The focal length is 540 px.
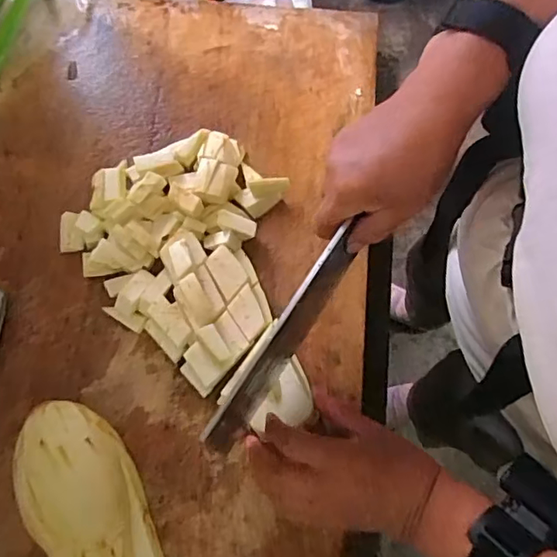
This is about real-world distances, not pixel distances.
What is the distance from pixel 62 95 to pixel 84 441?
34.3 centimetres

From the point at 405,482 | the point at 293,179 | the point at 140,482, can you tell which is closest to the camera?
the point at 405,482

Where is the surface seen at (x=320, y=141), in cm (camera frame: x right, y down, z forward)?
(4.1, -13.7, 52.8)

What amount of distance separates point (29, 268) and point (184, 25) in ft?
0.989

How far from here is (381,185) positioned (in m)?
0.341

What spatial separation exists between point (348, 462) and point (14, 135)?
43.0 cm

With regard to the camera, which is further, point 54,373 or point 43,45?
point 43,45

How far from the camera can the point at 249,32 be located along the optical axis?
1.838 feet

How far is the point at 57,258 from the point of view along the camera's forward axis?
489 mm

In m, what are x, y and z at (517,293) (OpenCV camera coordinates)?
(0.129, 0.007, 0.299)

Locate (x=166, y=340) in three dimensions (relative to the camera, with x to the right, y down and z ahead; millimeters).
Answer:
(-95, 50, 457)

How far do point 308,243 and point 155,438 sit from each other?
0.699 ft

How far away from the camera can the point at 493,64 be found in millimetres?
315

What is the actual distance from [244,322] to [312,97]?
0.245 m

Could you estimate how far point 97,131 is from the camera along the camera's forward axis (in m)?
0.528

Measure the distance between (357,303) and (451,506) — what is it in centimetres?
17.5

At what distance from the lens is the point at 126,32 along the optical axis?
0.561m

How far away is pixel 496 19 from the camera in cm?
31.4

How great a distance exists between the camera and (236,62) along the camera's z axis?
1.804 ft

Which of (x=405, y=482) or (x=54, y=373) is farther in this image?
(x=54, y=373)

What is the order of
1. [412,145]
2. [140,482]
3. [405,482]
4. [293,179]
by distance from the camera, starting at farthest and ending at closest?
[293,179] > [140,482] > [405,482] > [412,145]

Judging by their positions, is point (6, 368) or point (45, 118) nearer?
point (6, 368)

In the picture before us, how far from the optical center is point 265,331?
45.8 cm
